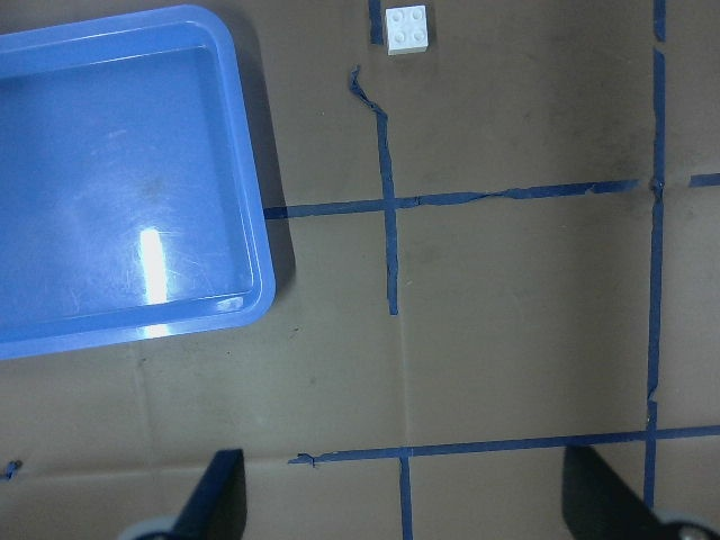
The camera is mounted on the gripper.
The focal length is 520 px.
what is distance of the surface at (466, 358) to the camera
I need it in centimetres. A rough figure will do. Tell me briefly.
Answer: Measured from the camera, the surface at (466, 358) is 49cm away.
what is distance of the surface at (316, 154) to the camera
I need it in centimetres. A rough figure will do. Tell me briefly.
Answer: Measured from the camera, the surface at (316, 154) is 46cm away.
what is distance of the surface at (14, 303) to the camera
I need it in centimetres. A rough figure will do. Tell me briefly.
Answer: Measured from the camera, the surface at (14, 303) is 48cm away.
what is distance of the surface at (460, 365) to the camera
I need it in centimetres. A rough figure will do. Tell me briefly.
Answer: Measured from the camera, the surface at (460, 365) is 49cm away.
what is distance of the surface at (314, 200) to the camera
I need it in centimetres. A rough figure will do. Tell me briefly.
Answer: Measured from the camera, the surface at (314, 200) is 46cm away.
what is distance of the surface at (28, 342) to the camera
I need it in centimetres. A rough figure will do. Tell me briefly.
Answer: Measured from the camera, the surface at (28, 342) is 46cm away.
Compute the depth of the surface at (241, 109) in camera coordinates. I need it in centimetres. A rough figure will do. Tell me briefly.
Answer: Seen from the camera, the surface at (241, 109) lies at a depth of 42cm.
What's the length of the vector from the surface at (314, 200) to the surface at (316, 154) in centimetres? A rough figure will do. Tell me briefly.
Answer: A straight line from the surface at (314, 200) to the surface at (316, 154) would be 4cm long.
